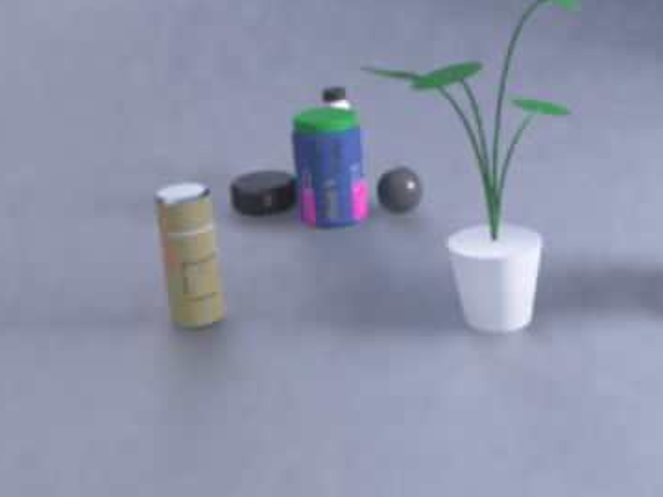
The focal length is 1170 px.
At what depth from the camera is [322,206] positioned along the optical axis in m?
1.36

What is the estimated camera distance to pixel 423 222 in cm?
137.1

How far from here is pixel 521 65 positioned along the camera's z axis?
2.13 metres

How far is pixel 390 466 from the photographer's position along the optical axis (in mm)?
876

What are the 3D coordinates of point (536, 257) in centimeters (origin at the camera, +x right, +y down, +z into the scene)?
(18.6, 0.8, 105.9)

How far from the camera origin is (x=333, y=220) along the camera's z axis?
1369mm

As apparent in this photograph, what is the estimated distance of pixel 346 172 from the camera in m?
1.35

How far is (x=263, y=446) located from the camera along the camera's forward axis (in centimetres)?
92.0

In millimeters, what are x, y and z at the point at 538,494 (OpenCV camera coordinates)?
(144, 171, 825)

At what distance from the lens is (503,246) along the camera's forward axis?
1.06m

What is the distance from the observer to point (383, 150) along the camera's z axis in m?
1.67

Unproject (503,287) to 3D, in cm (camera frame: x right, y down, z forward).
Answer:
(15.5, 3.5, 105.2)
